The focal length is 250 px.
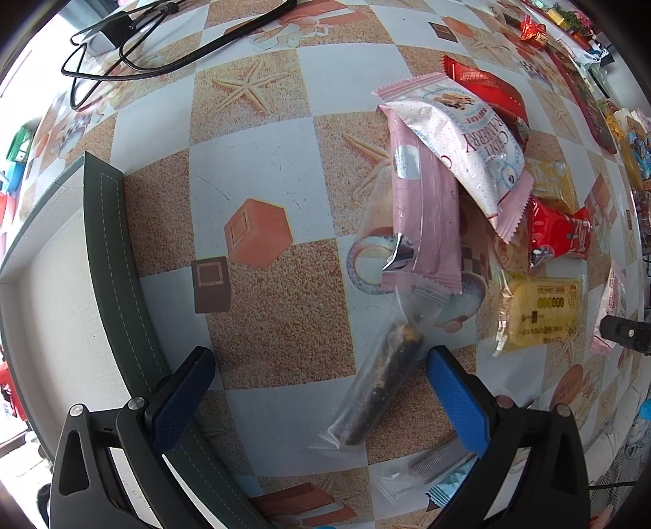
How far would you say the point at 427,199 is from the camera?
9.5 centimetres

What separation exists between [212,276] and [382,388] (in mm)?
90

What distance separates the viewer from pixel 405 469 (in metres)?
0.11

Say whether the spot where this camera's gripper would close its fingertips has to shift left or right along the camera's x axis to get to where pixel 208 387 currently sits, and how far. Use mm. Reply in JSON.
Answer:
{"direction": "left", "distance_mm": 49}

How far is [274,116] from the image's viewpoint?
0.10 m

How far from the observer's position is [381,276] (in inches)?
4.09

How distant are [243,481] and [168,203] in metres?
0.16

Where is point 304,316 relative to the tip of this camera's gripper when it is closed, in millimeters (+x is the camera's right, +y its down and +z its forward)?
(-6, -18, -26)

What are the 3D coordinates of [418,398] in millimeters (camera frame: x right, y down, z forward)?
(49, 60, 108)

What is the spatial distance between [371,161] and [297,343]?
8.6 cm

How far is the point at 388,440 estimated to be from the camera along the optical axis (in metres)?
0.11

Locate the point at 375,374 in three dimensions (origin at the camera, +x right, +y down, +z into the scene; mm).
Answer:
(24, 42, 103)

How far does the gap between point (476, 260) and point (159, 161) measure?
0.17 metres

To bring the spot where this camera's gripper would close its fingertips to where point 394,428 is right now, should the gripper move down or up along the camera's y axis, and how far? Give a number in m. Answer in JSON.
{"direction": "down", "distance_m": 0.042}

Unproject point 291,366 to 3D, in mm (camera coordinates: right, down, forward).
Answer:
(-12, 39, 104)

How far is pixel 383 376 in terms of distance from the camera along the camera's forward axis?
10.2 cm

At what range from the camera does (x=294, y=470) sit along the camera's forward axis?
10.5 cm

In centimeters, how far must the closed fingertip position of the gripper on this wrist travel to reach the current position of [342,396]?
3.4

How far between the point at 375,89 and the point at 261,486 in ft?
0.73

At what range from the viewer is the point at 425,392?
10.8cm

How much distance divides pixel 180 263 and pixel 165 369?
53 mm

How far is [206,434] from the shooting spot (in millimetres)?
105
